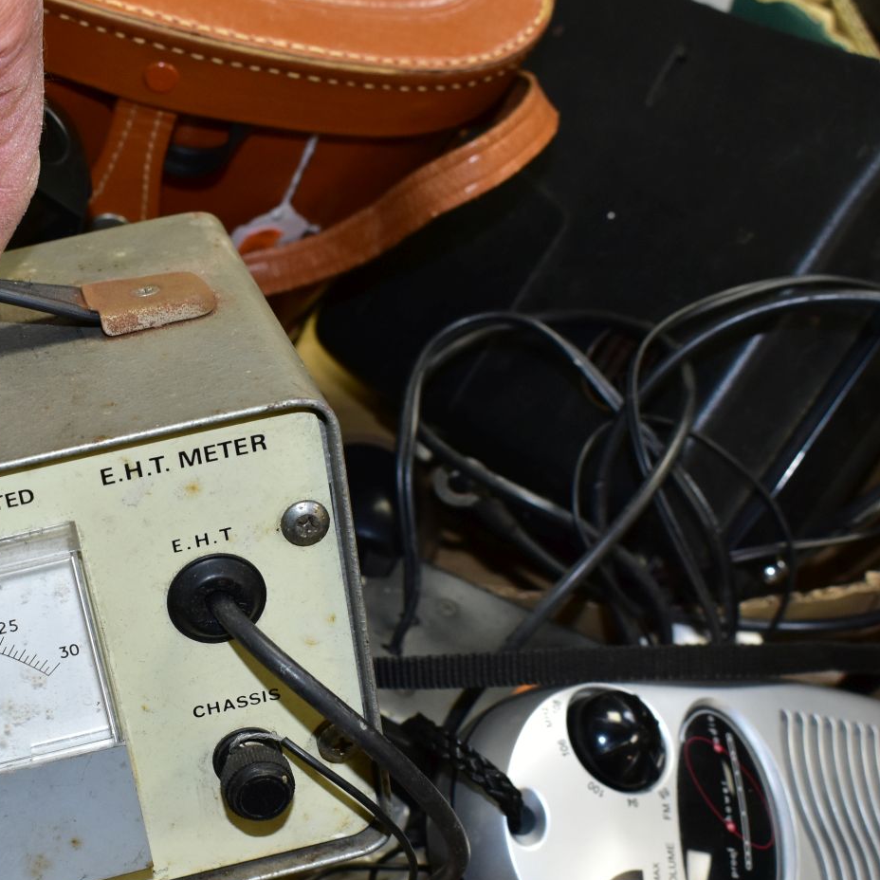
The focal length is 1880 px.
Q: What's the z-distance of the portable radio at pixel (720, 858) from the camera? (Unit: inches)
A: 19.8
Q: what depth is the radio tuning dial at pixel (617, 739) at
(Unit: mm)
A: 497
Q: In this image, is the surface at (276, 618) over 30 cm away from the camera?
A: Yes
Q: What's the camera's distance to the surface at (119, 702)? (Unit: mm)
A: 429
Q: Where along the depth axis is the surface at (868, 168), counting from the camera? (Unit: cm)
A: 57.9
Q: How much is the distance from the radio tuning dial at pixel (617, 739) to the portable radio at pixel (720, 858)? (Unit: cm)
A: 4.4
